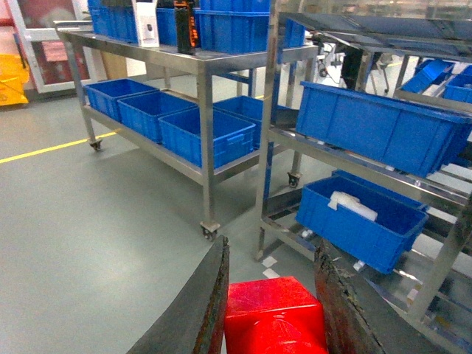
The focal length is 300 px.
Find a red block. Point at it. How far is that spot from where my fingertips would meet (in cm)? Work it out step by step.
Where the fingertips would meet: pixel (266, 251), depth ≈ 10.1 cm
Red block: pixel (274, 316), depth ≈ 8.6 cm
Forward = object depth − fingertip depth = 8.6 − 10.1 = -1.5 cm
Right of the fingertips ≈ 0.1 cm
Down from the fingertips ≈ 1.6 cm
Straight-line distance = √(forward² + right² + down²) = √((-1.5)² + 0.1² + 1.6²) = 2.2 cm
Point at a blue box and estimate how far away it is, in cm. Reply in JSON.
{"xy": [377, 243], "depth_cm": 103.2}
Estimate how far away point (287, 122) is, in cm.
118.2
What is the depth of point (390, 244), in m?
1.00
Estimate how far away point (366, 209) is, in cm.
107.1
